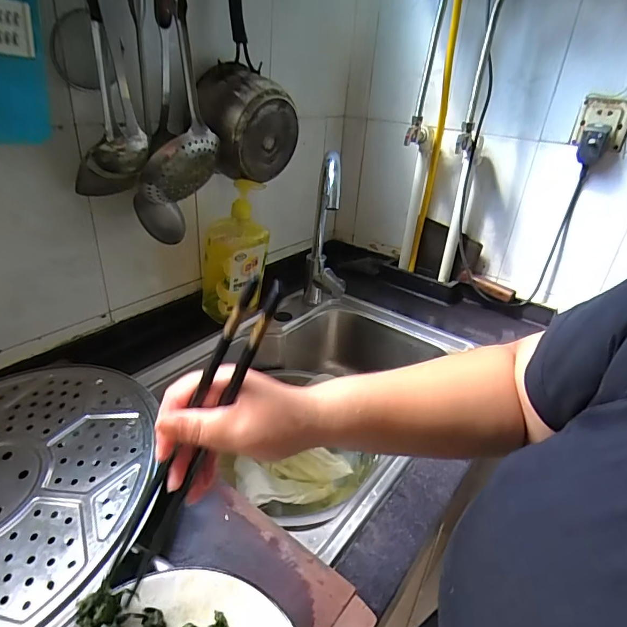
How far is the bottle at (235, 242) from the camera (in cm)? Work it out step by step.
Edge pixels: (241, 180), (224, 321)
Real span: about 27.1 cm
Span in pixels = sqrt((241 - 224)^2 + (321 - 180)^2) = 142 px
Focal length: about 430 px
Distance = focal length * real span / span in pixels = 430 * 27.1 / 142 = 82.1 cm
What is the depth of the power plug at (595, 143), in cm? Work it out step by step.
Edge pixels: (598, 125), (587, 167)
Real span: about 7.7 cm
Span in pixels = sqrt((598 - 587)^2 + (167 - 125)^2) = 43 px
Distance = focal length * real span / span in pixels = 430 * 7.7 / 43 = 77.0 cm
